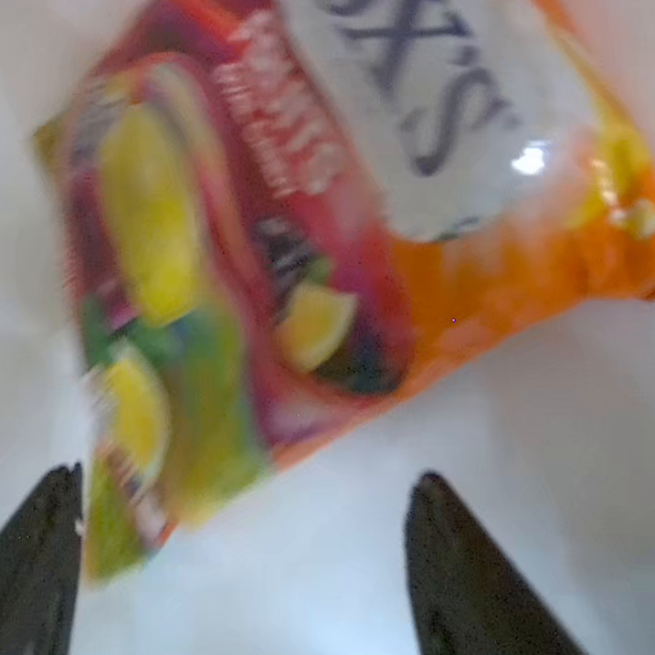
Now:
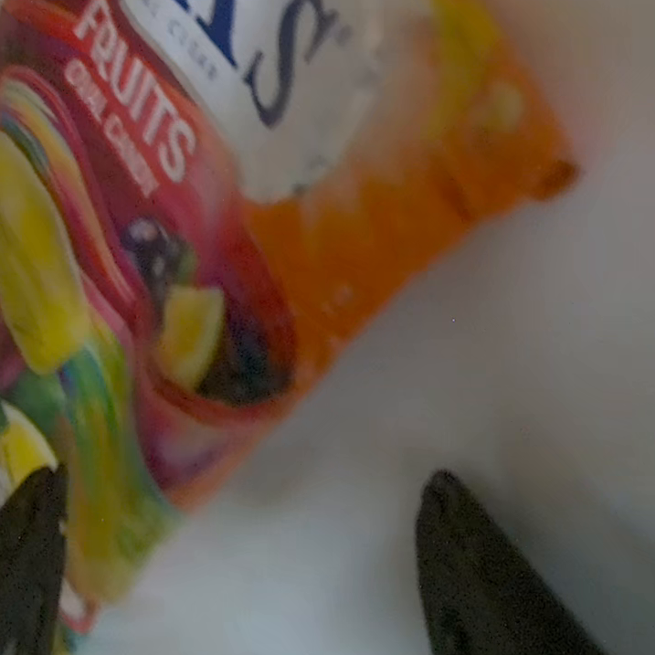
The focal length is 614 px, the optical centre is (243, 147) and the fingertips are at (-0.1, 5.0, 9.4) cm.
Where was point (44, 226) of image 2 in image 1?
[176, 198]
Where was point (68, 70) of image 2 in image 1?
[219, 69]
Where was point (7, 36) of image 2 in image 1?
[166, 23]
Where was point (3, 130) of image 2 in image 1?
[150, 105]
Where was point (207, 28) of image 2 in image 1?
[374, 73]
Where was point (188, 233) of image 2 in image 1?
[321, 241]
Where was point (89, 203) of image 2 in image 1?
[227, 190]
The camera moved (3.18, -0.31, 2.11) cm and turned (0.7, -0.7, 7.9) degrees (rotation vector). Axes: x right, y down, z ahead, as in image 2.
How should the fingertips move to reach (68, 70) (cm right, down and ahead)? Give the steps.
Same point in image 1: (219, 69)
Lens distortion: small
Corrected for the turn = (219, 69) rotated by (-0.7, 0.7, -7.9) degrees = (217, 80)
Parallax in x = 217 − 68 = 149 px
Pixels from centre = 217 − 243 = -26 px
Depth = (focal length × move right − pixels from centre × move ahead) ÷ parallax = (614 × 3.18 − (-26) × 2.11) ÷ 149 = (1952.52 − (-54.86)) ÷ 149 = 2007.38 ÷ 149 = 13.5 cm
Right of the camera = (x − centre x) × depth ÷ focal length = (68 − 243) × 13.5 ÷ 614 = -3.8 cm
Down from the camera = (y − centre y) × depth ÷ focal length = (70 − 147) × 13.5 ÷ 614 = -1.7 cm
From the fingertips = (right, down, depth) − fingertips = (-3.8, -1.7, 13.5) − (-0.1, 5.0, 9.4) = (-3.7, -6.7, 4.1) cm
Between the fingers? no
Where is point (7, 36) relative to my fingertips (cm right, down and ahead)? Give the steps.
Same point in image 1: (166, 23)
Lens distortion: small
Corrected for the turn = (166, 23) rotated by (-0.7, 0.7, -7.9) degrees = (158, 42)
Parallax in x = 158 − 7 = 151 px
Pixels from centre = 158 − 243 = -85 px
Depth = (focal length × move right − pixels from centre × move ahead) ÷ parallax = (614 × 3.18 − (-85) × 2.11) ÷ 151 = (1952.52 − (-179.35)) ÷ 151 = 2131.87 ÷ 151 = 14.1 cm
Right of the camera ≈ -5.4 cm
Down from the camera ≈ -2.4 cm
From the fingertips = (right, down, depth) − fingertips = (-5.4, -2.4, 14.1) − (-0.1, 5.0, 9.4) = (-5.3, -7.4, 4.7) cm
Between the fingers? no
